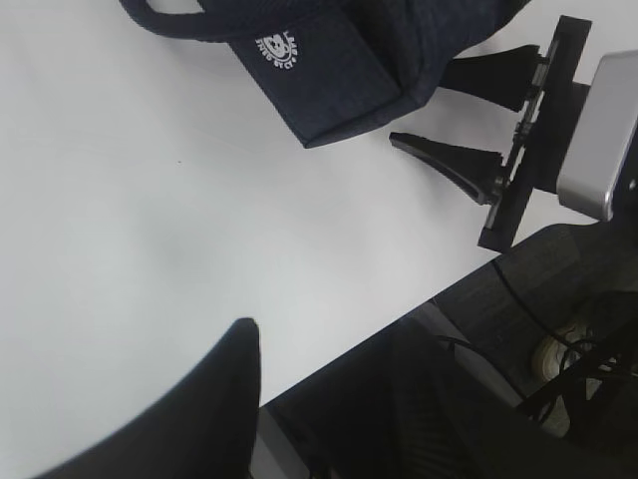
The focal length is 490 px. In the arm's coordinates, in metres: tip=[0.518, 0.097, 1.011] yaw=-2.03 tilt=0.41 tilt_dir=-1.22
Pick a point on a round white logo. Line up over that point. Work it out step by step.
Round white logo: at (277, 49)
Going straight down, the gripper lands at: (226, 243)
Error right in the picture ≈ 0.023 m
Error up in the picture ≈ 0.121 m
Picture right, in the arm's axes = (cos(yaw), sin(yaw)) = (cos(-2.03), sin(-2.03)) = (-0.443, -0.896)
Picture up, in the arm's axes = (-sin(yaw), cos(yaw)) = (0.896, -0.443)
Move = error right * picture right + error up * picture up = 0.023 * (-0.443, -0.896) + 0.121 * (0.896, -0.443) = (0.098, -0.074) m
New position = tip + move = (0.518, 0.097) + (0.098, -0.074) = (0.616, 0.023) m
Length of the move = sqrt(0.098^2 + (-0.074)^2) = 0.123 m
Already lined up (within 0.02 m)? 0.123 >= 0.02, so no
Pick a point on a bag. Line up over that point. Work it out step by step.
Bag: at (342, 67)
Going straight down, the gripper lands at: (226, 243)
Error right in the picture ≈ 0.049 m
Error up in the picture ≈ 0.104 m
Picture right, in the arm's axes = (cos(yaw), sin(yaw)) = (cos(-2.03), sin(-2.03)) = (-0.443, -0.896)
Picture up, in the arm's axes = (-sin(yaw), cos(yaw)) = (0.896, -0.443)
Move = error right * picture right + error up * picture up = 0.049 * (-0.443, -0.896) + 0.104 * (0.896, -0.443) = (0.071, -0.090) m
New position = tip + move = (0.518, 0.097) + (0.071, -0.090) = (0.589, 0.007) m
Length of the move = sqrt(0.071^2 + (-0.090)^2) = 0.115 m
Already lined up (within 0.02 m)? 0.115 >= 0.02, so no
